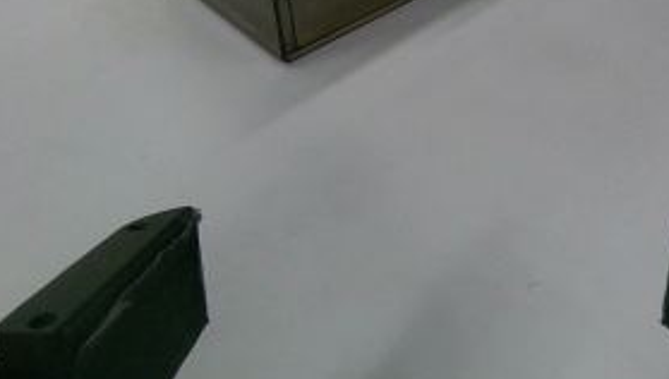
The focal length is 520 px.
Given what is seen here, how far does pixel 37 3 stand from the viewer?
11.56 inches

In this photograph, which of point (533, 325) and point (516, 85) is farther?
point (516, 85)

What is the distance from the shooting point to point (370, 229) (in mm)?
192

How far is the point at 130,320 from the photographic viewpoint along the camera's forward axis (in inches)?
2.89

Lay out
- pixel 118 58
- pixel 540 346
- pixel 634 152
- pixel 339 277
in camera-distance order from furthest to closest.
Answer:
1. pixel 118 58
2. pixel 634 152
3. pixel 339 277
4. pixel 540 346

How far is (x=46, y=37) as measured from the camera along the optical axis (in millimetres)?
275

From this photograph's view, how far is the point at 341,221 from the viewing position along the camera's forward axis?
195 mm

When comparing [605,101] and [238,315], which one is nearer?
[238,315]

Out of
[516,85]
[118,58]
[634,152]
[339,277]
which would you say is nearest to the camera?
[339,277]

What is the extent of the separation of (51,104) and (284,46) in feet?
0.35

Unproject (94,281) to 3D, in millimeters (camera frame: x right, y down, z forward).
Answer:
(-32, 12, 72)

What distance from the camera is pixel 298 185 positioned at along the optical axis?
20.6cm

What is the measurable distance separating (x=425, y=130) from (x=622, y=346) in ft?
0.37

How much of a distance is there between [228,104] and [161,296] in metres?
0.17

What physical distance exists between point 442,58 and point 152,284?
0.20m

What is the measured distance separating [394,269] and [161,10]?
195mm

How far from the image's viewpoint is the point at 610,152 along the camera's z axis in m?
0.21

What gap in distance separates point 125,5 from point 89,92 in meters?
0.07

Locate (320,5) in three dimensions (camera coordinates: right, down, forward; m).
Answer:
(-0.006, -0.085, 0.245)

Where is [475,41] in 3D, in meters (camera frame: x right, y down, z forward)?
(0.071, -0.074, 0.256)

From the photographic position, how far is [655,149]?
0.21 m

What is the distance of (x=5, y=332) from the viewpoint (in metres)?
0.06

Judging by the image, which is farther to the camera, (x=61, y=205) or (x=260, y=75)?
(x=260, y=75)
